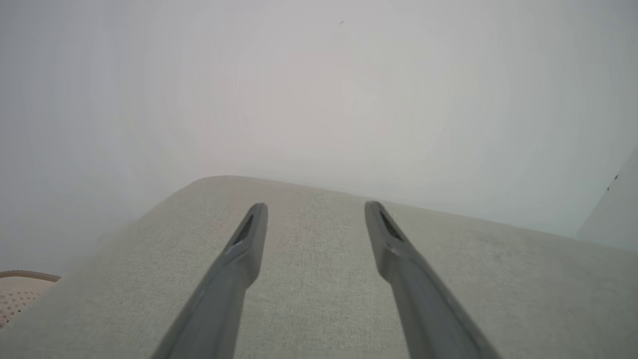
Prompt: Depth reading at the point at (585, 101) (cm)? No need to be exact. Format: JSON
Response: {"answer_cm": 48}

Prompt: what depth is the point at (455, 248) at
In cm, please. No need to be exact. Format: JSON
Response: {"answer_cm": 33}

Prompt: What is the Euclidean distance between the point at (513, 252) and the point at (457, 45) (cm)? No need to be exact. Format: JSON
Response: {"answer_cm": 38}

